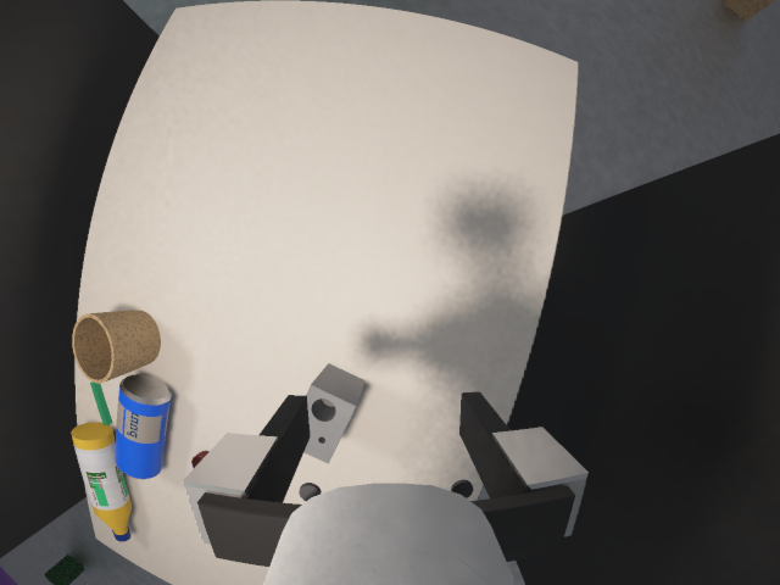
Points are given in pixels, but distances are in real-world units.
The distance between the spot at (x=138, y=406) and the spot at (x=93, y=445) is 139 mm.
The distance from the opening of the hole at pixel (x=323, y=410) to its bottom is 38 mm.
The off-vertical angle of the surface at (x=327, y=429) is 90°.
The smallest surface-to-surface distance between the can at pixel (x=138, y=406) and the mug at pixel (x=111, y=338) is 5 mm.
